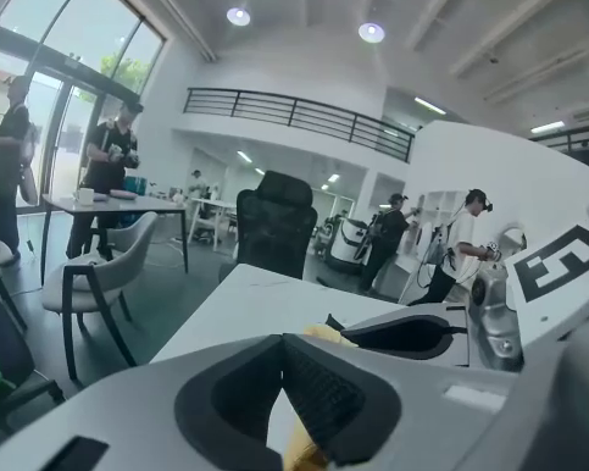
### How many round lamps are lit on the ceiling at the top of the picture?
There are two round lamps lit there.

### Report the depth difference of the point at (196, 84) with respect to the point at (264, 316). Roughly is fine.
About 12 feet

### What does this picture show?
It shows a bright, high-ceilinged workspace with tables, chairs and several people standing around, seen past dark-padded gripper fingers in the foreground.

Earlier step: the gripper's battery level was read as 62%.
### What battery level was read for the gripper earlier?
62%

